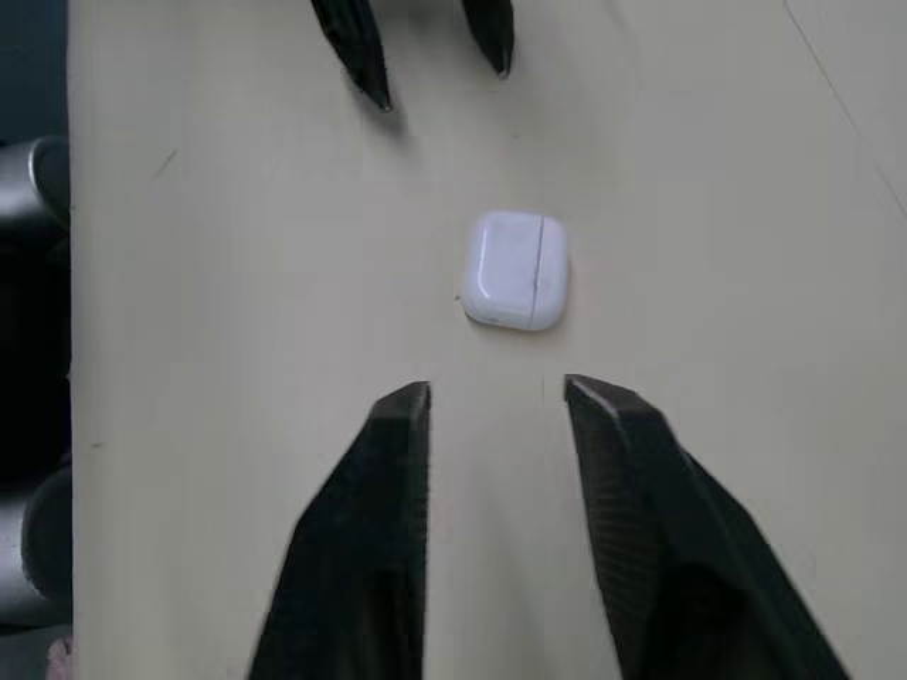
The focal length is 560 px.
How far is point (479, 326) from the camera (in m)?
0.24
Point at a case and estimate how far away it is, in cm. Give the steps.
Pixel: (516, 269)
Endpoints: (508, 327), (527, 212)
Size in the image = √((527 − 508)² + (327 − 212)²) = 117 px
True size ≈ 5.2 cm
Distance from the camera = focal length × true size / size in the image = 560 × 5.2 / 117 = 24.9 cm
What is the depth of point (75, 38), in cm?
26.8
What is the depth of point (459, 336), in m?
0.23
